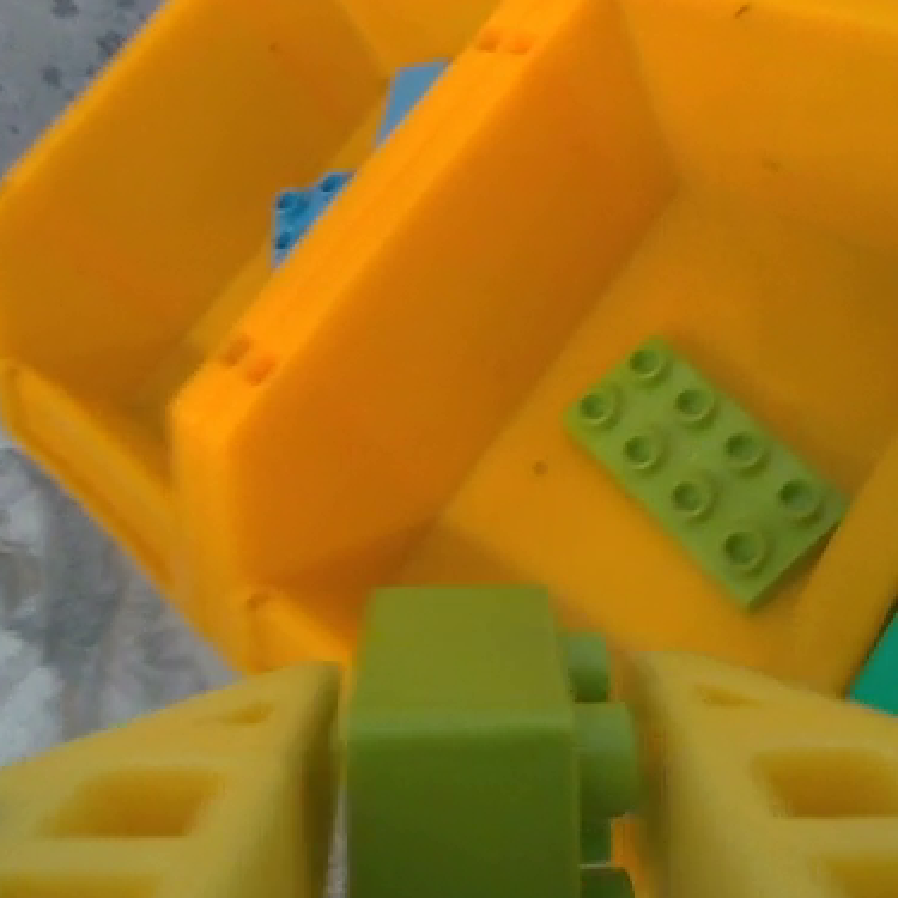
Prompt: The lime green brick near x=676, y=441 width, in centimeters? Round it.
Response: 3cm

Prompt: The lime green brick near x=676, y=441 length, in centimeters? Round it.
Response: 6cm

